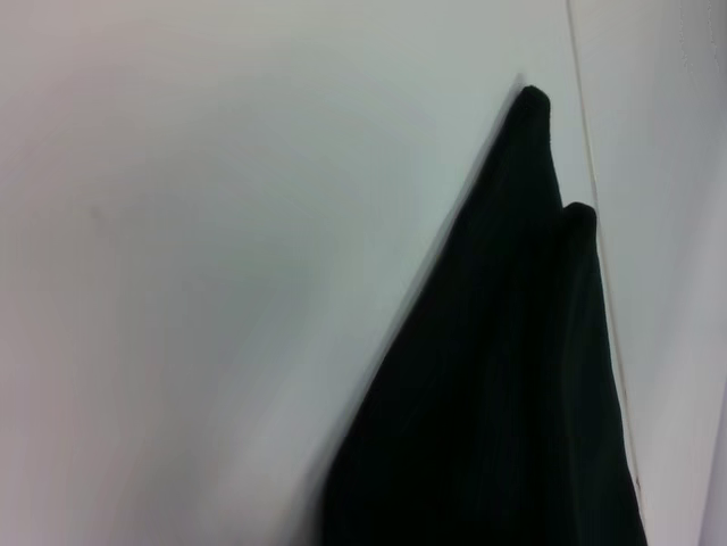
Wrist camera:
What's the range from the camera to the black shirt at (512,386), in centimetres? Just the number.
22.4

Between point (178,372) and point (696,189), which is further from where the shot was taken?
point (696,189)

How far is point (702,108) from me, looking through this camera, in centimetres? Just the number.
67.2

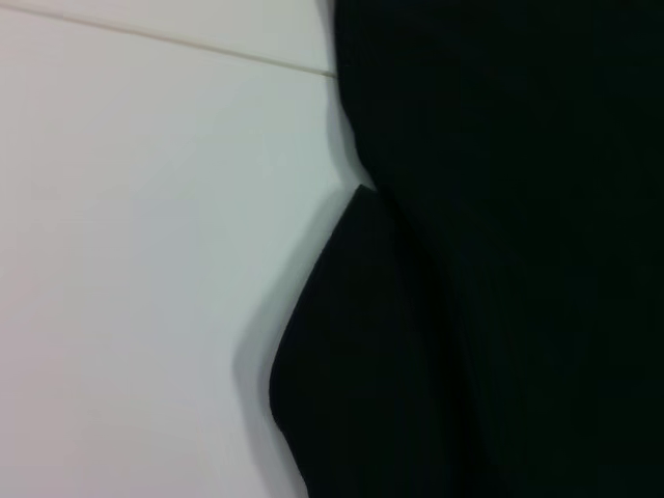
What's the range from the camera to the black shirt at (498,260), in centimetres? Just the number.
26.9

Between point (629,132) and point (52,475), which is further from where the shot was taken?
point (629,132)

How far is point (56,25) from me, looking through this camera, in centimetres? Just the number.
27.5

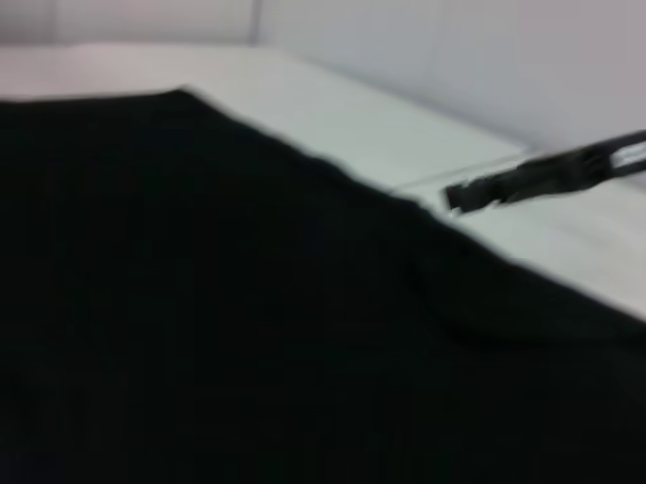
What's the range from the camera to the shirt at (203,304), in centimetres? Just the number.
40.7

Between point (166,71) and point (240,196), which is further from where the shot was taken?
point (166,71)

How far is point (95,171) from me, looking through this camera, in centimetres? Just the number.
53.9

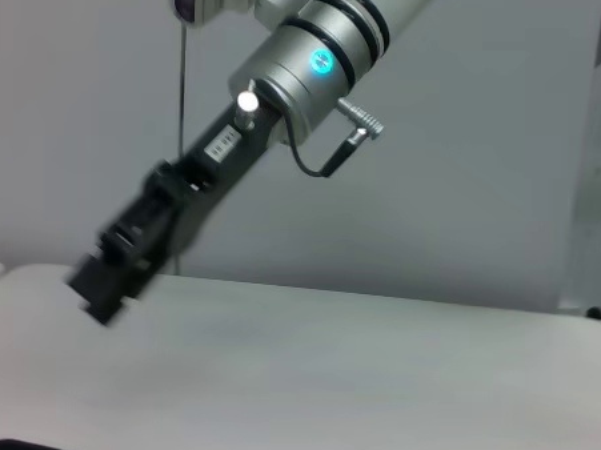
What's the range from the camera to point (257,191), in centimetres? Just the number.
81.1

Between point (455,217) and point (275,352), which is further from where the shot was taken?
point (455,217)

How far is point (332,380) from me, looking through this camera, in centimetres? Just the number.
60.9

